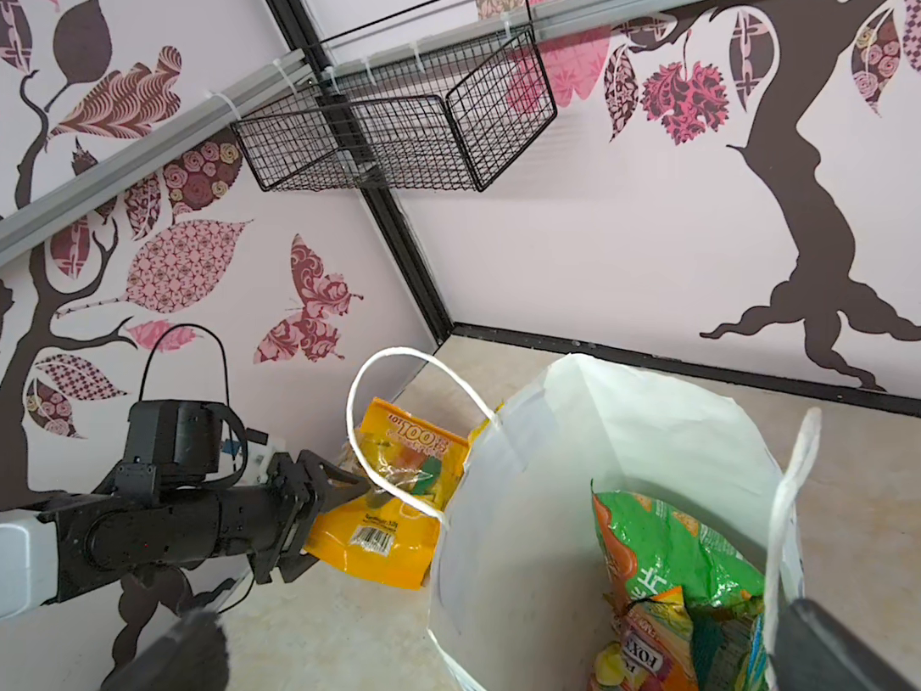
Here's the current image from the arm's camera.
Prompt: Is it a move to the right to line the TCP up with the white paper bag @ (527,530)?
Response: Yes

Prompt: Along the approach axis only, how far from the fingertips to the white paper bag @ (527,530)? (in centimeters) No need to be exact.
Response: Measured along the approach axis, the fingertips are short of the white paper bag @ (527,530) by 22 cm.

